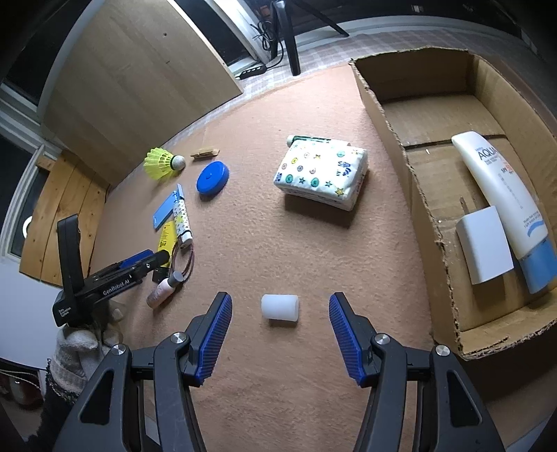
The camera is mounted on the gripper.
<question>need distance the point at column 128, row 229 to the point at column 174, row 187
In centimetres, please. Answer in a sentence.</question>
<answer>Measured point to point, the point at column 128, row 229 and the point at column 174, row 187 are 17.2 cm apart.</answer>
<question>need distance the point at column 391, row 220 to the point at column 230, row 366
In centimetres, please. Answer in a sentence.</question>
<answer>Measured point to point, the point at column 391, row 220 and the point at column 230, row 366 are 20.2 cm apart.</answer>
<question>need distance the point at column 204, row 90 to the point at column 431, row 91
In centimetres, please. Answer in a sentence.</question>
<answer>Measured point to point, the point at column 204, row 90 and the point at column 431, row 91 are 39.3 cm apart.</answer>
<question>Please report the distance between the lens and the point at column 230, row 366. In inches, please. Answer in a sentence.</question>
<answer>Relative to the camera, the point at column 230, row 366 sits at a depth of 7.3 in.</answer>
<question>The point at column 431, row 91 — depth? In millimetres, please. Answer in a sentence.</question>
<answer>The distance between the lens and the point at column 431, row 91 is 157 mm.</answer>
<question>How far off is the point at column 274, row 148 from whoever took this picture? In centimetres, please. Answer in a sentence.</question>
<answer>The point at column 274, row 148 has a depth from the camera of 24.5 cm.</answer>
